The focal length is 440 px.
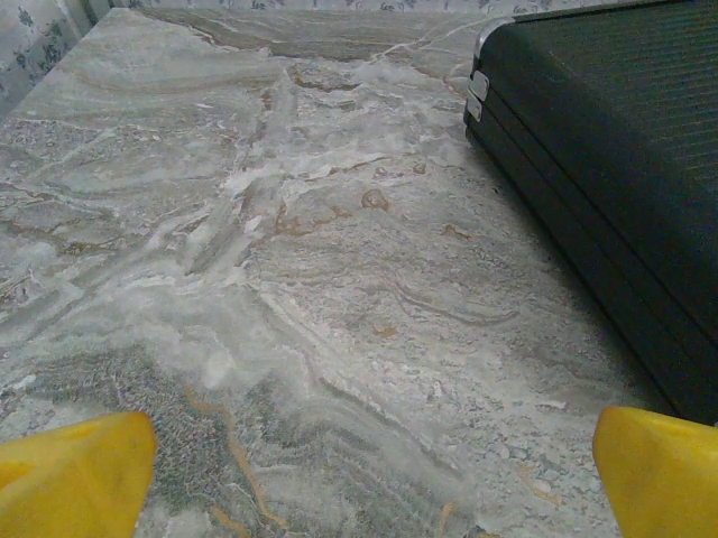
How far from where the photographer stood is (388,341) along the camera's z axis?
0.567 ft

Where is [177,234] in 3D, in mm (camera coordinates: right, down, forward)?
(-89, -17, 210)

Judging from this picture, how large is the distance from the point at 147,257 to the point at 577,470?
0.634 ft

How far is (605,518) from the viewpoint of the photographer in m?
0.134

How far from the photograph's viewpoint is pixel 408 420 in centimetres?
15.4

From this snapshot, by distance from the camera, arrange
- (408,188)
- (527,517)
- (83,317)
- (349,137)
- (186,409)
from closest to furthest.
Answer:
(527,517)
(186,409)
(83,317)
(408,188)
(349,137)

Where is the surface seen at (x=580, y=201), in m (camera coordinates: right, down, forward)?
(0.079, -0.025, 0.160)

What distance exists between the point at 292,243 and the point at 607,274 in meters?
0.130

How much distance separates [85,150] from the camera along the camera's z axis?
0.826ft

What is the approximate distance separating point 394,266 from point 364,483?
0.295 ft

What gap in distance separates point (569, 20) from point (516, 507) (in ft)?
0.662

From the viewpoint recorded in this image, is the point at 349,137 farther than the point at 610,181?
Yes

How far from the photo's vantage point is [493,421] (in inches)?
6.02

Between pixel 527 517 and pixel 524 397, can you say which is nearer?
pixel 527 517

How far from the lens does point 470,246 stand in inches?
7.95

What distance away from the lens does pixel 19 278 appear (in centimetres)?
19.6

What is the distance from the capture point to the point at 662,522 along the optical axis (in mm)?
73
